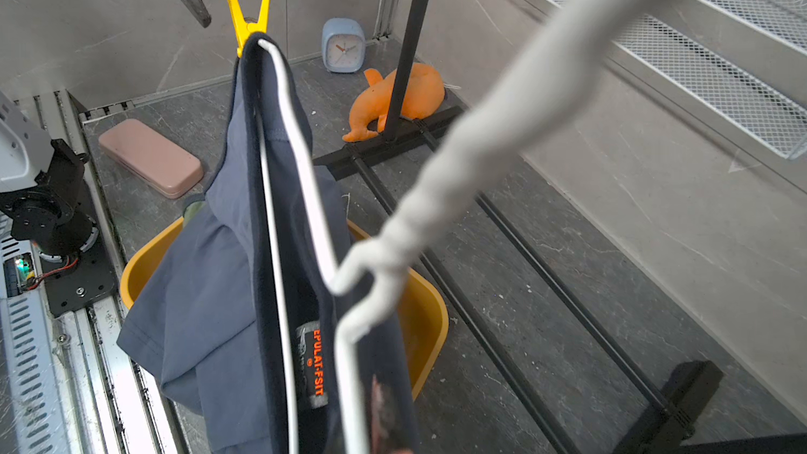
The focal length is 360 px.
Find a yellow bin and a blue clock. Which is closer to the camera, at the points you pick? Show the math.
Yellow bin: at (420, 295), depth ~ 47.8 cm
Blue clock: at (341, 32), depth ~ 74.9 cm
Depths: 47.8 < 74.9
Answer: yellow bin
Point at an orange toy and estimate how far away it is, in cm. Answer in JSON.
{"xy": [423, 97], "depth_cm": 70.2}
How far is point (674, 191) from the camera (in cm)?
56.7
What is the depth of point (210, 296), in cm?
34.3
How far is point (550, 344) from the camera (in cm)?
52.7
